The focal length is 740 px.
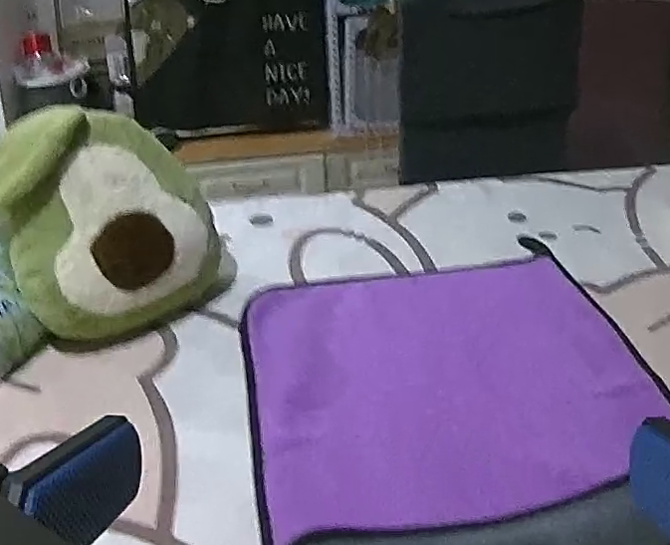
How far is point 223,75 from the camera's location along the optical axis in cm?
224.3

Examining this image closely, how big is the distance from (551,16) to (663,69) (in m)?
0.927

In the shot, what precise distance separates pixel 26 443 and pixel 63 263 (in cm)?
14.1

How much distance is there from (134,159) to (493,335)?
0.318 metres

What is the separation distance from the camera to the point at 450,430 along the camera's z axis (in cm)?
47.7

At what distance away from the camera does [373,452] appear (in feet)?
1.519

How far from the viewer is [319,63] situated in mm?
2247

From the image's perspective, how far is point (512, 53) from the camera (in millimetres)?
1363

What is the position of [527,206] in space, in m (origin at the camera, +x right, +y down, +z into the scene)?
(0.201, -0.068, 0.761)

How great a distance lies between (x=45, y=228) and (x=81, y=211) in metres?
0.031

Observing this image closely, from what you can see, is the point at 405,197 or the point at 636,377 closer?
the point at 636,377

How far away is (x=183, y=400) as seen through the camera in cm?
52.1

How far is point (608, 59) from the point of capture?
6.517 feet

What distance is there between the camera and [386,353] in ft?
1.816

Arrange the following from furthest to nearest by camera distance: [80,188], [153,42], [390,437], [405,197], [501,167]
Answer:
1. [153,42]
2. [501,167]
3. [405,197]
4. [80,188]
5. [390,437]

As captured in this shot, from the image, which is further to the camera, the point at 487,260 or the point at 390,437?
the point at 487,260

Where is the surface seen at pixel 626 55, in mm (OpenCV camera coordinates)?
(849, -635, 1996)

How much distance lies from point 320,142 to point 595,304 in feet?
5.924

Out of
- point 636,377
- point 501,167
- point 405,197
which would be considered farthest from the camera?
point 501,167

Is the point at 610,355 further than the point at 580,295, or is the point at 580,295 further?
the point at 580,295

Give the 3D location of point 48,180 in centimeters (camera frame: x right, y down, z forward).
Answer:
(-22.3, -6.9, 54.6)

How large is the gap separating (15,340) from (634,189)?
0.654 m

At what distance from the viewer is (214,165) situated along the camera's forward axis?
7.470 feet
